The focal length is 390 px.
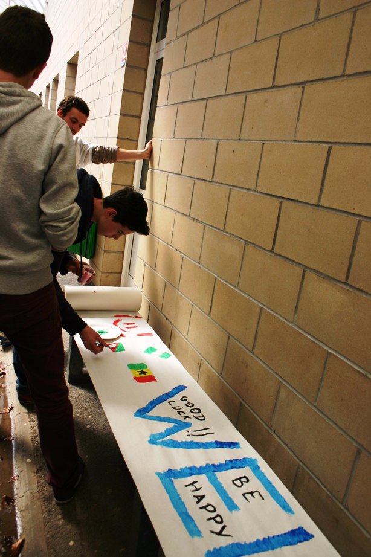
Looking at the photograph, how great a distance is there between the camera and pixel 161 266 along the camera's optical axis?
2.33 m

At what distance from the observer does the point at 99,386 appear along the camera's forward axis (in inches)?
62.1

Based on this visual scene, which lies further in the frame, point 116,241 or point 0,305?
point 116,241

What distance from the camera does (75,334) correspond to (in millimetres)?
1847

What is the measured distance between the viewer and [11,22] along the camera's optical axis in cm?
111

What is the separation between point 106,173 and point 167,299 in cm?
170

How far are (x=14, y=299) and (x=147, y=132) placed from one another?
2.30 m

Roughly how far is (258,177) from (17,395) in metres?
1.63

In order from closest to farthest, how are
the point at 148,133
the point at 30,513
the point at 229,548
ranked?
the point at 229,548
the point at 30,513
the point at 148,133

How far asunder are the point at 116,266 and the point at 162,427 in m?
2.17

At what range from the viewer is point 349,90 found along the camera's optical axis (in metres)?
1.09

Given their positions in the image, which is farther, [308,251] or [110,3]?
[110,3]

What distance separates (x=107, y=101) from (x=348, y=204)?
3063 mm

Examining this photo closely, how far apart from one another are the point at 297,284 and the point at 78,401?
1.41 meters

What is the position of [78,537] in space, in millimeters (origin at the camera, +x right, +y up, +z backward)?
(-373, -900, -1354)

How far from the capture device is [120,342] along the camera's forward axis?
1.95m

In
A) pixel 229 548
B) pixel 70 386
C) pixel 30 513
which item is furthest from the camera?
pixel 70 386

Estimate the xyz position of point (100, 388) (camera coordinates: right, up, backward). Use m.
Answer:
(-0.34, -0.44, -1.56)

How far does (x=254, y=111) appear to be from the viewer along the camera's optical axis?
1.49 m

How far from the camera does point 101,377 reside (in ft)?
5.38

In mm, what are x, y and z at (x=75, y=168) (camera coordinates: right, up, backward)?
(-345, 347, -1227)

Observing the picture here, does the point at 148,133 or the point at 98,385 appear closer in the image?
the point at 98,385

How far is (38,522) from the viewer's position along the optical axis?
138 cm
